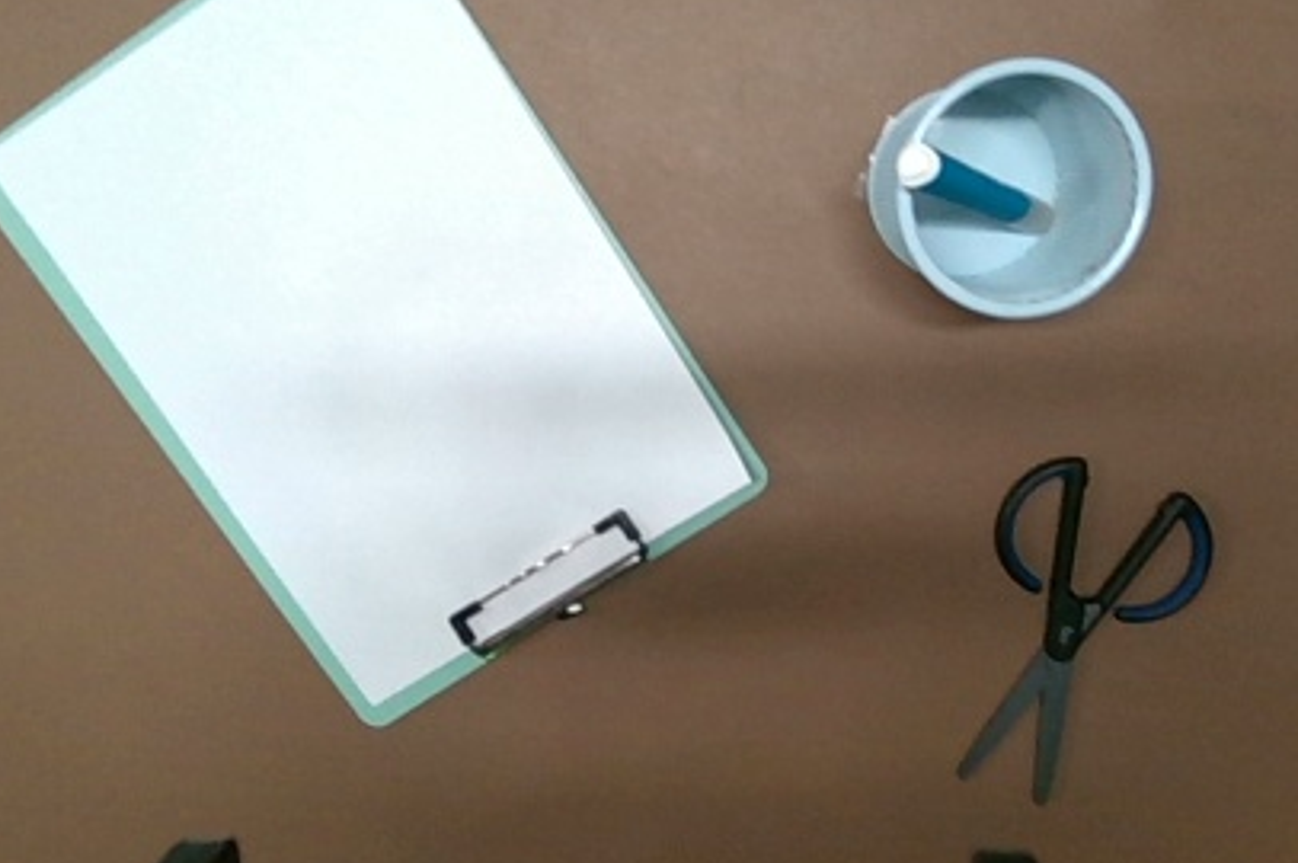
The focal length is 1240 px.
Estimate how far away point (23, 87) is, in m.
0.53
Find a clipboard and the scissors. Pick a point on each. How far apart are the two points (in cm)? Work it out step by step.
Clipboard: at (302, 215), depth ≈ 53.2 cm
Scissors: at (1069, 615), depth ≈ 55.7 cm
Gap in the image plane ≈ 38.1 cm
Depth gap = 55.7 − 53.2 = 2.5 cm
Total distance = √(gap in the image plane² + depth gap²) = √(38.1² + 2.5²) = 38.2 cm
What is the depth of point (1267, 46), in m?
0.52
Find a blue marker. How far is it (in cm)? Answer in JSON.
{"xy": [928, 171], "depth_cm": 41.2}
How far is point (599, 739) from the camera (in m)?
0.58
